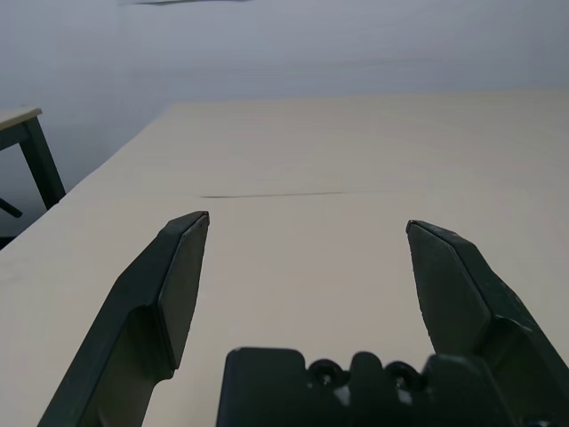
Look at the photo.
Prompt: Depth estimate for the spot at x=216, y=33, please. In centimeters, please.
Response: 97.2 centimeters, roughly.

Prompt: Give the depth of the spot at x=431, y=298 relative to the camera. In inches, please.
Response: Roughly 4.0 inches.

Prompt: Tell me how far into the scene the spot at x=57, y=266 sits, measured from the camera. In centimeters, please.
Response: 32.5 centimeters.

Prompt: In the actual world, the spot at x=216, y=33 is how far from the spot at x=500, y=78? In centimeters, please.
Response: Best guess: 76.7 centimeters.

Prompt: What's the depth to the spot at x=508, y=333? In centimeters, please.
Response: Somewhere near 7.3 centimeters.

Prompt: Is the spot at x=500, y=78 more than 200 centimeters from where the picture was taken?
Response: No.

